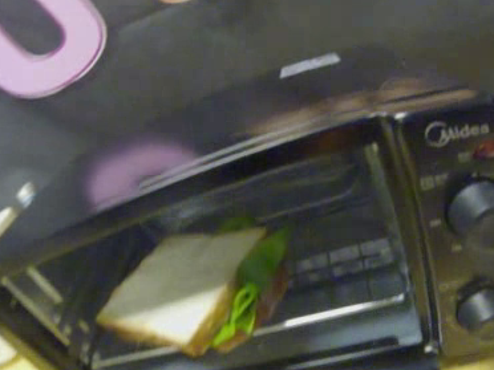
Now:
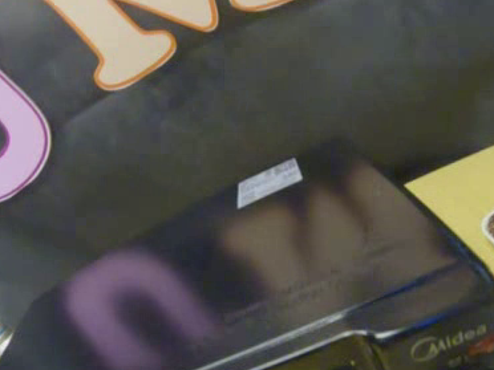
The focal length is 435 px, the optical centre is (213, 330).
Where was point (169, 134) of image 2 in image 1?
[220, 46]
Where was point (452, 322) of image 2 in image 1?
[460, 116]
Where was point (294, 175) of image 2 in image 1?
[333, 60]
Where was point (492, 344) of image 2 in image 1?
out of view
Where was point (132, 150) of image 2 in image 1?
[182, 57]
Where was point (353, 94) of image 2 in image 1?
[397, 33]
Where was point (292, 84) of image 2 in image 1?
[341, 16]
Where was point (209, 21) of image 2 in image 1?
out of view
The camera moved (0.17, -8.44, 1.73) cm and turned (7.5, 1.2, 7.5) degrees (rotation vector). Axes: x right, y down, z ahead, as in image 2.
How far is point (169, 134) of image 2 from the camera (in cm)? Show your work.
Match in image 1: (220, 46)
Lens distortion: too large to triangulate
Estimated depth ≈ 51.0 cm
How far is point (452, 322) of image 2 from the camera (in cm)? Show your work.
Match in image 1: (460, 116)
Lens distortion: too large to triangulate
Estimated depth ≈ 12.4 cm
